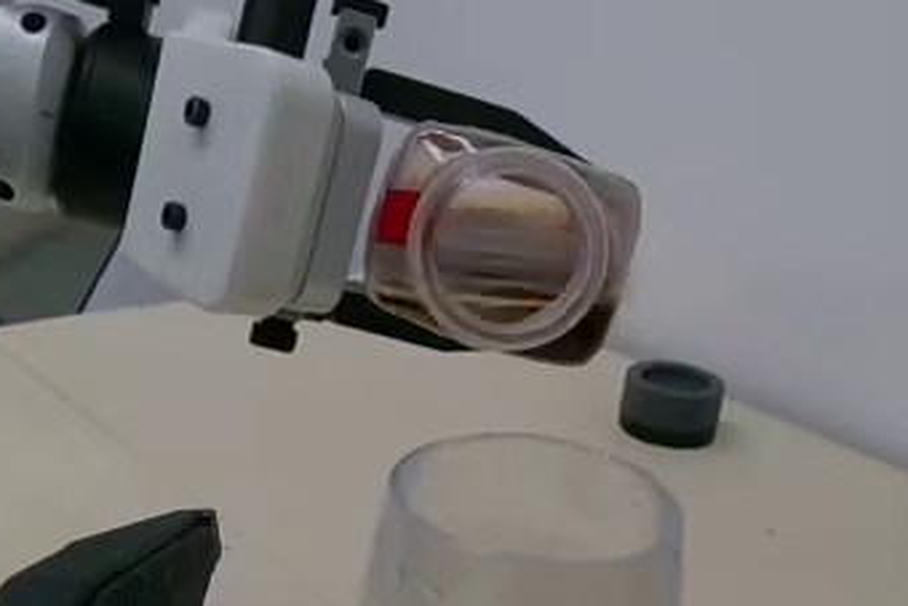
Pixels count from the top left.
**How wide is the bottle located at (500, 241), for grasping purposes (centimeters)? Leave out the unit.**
4.9

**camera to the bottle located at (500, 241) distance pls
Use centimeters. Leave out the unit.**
19.9

